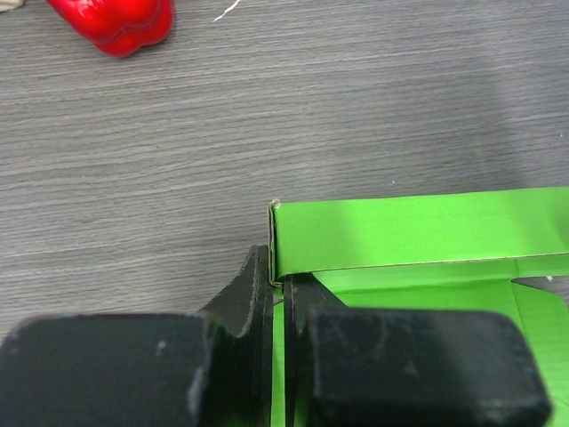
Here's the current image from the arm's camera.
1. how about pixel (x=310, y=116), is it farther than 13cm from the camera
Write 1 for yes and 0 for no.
1
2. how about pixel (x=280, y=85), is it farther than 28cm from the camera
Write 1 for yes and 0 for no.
0
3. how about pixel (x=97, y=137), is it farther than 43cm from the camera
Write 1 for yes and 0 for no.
0
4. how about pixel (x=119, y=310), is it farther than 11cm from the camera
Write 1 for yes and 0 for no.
1
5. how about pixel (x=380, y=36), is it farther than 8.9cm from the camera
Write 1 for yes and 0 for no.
1
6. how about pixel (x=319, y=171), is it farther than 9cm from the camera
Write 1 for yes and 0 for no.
1
